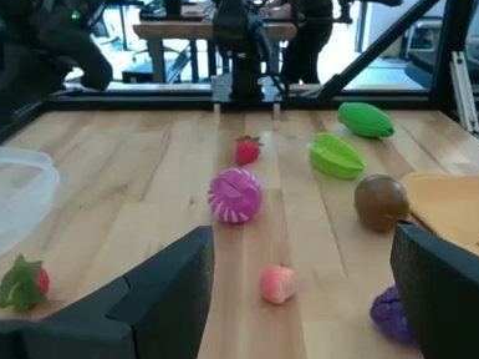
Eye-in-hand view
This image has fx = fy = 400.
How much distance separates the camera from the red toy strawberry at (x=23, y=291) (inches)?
11.5 inches

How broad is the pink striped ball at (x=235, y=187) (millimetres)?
53 millimetres

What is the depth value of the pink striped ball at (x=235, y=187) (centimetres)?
39.4 centimetres

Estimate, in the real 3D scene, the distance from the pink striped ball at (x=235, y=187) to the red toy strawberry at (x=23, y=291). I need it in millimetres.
194 millimetres

